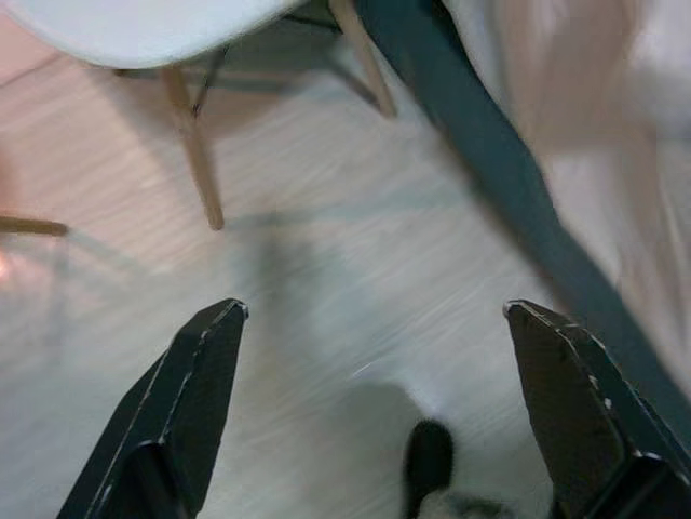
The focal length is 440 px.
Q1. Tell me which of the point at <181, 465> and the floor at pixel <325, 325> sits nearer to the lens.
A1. Measured from the camera, the closer of the point at <181, 465> and the floor at pixel <325, 325> is the point at <181, 465>.

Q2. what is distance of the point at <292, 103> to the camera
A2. In this image, the depth of the point at <292, 103> is roughly 0.826 metres.

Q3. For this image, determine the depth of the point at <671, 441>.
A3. The point at <671, 441> is at a depth of 0.066 metres.

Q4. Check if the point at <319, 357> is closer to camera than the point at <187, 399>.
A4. no

